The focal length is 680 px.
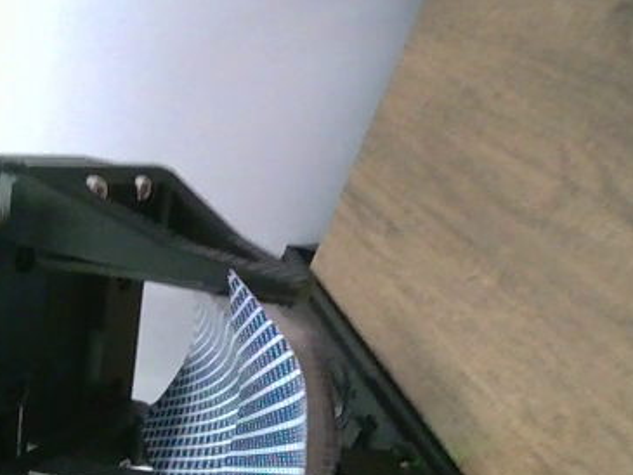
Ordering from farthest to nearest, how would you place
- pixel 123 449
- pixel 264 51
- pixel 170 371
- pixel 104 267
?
pixel 170 371, pixel 264 51, pixel 123 449, pixel 104 267

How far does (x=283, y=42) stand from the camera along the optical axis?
2.022 feet

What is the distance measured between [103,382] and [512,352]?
0.276m

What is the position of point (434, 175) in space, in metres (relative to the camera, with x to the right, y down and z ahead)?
(0.088, -0.045, 0.513)

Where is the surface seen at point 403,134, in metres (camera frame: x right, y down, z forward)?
(0.070, -0.083, 0.558)

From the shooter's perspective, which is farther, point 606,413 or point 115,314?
point 606,413

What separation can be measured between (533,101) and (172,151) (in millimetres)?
328

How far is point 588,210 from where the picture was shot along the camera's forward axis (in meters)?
0.383

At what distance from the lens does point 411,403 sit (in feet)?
1.598

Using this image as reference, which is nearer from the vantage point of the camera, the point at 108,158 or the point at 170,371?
the point at 108,158

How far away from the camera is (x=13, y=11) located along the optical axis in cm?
52.8

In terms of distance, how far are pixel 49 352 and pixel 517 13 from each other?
0.396 metres

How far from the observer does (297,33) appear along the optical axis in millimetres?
617

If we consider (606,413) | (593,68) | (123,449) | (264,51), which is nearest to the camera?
(123,449)

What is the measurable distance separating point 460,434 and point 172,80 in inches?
14.96

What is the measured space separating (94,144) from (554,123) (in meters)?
0.384

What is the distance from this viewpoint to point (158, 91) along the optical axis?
0.596 m

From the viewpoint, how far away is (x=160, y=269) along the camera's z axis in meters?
0.166

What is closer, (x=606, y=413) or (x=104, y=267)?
(x=104, y=267)

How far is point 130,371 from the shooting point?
0.220m

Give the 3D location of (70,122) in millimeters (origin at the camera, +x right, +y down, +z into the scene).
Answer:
(-212, -99, 580)

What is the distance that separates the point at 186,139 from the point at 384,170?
18.6cm

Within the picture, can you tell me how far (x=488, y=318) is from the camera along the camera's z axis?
0.434 m
